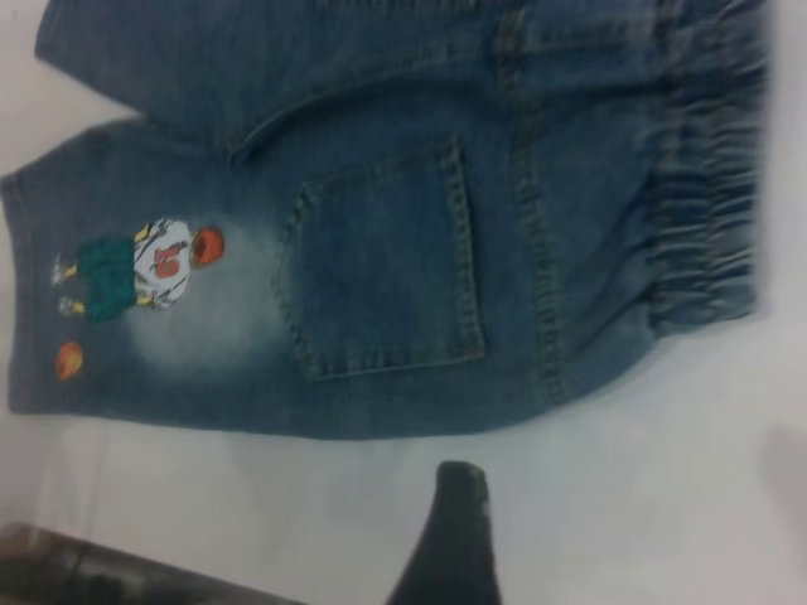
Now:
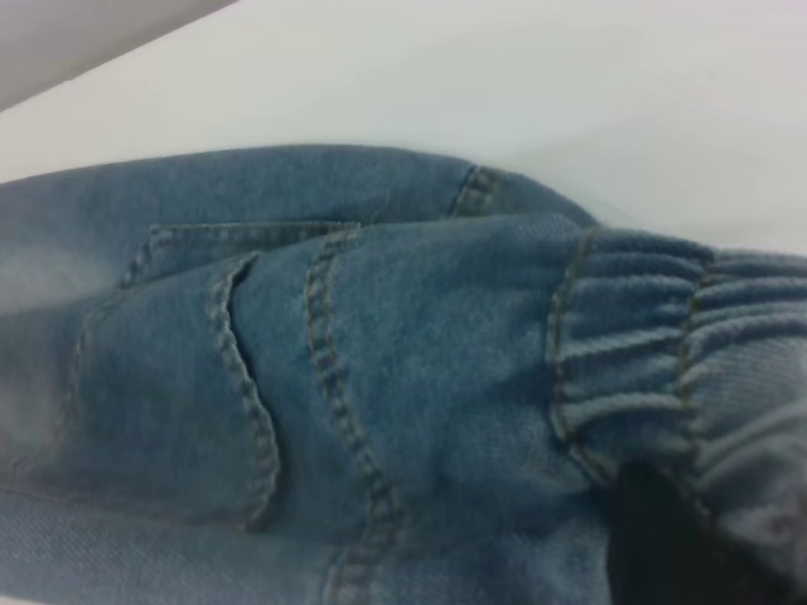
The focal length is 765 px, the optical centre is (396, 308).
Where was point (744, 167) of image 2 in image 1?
out of view
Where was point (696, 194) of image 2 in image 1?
out of view
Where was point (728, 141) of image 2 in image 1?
out of view
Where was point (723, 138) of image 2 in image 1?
out of view
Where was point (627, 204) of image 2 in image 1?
out of view
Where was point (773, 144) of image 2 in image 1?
out of view
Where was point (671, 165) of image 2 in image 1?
out of view
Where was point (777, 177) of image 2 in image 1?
out of view
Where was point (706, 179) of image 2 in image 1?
out of view
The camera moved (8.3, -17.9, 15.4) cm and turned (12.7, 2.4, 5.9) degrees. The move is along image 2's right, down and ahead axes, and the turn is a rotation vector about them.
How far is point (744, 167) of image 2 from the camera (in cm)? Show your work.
Match in image 1: out of view, so can't triangulate
Estimated depth ≈ 19.3 cm
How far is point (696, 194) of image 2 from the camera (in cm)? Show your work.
Match in image 1: out of view, so can't triangulate
Estimated depth ≈ 19.8 cm
